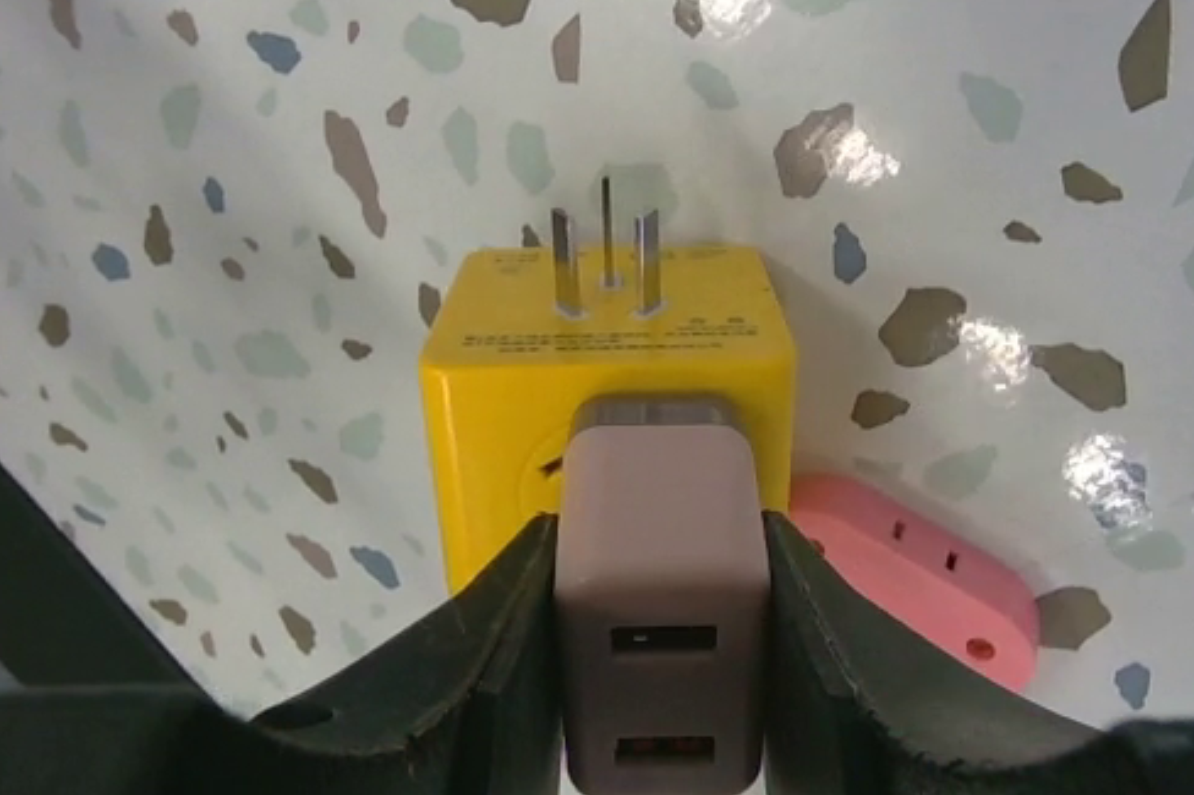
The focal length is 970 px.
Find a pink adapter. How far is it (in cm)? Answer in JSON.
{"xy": [933, 580], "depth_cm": 19.5}
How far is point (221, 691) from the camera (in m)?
0.368
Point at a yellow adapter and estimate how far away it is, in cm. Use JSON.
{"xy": [551, 329], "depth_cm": 15.7}
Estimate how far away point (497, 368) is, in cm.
14.6
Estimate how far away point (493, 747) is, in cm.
7.0
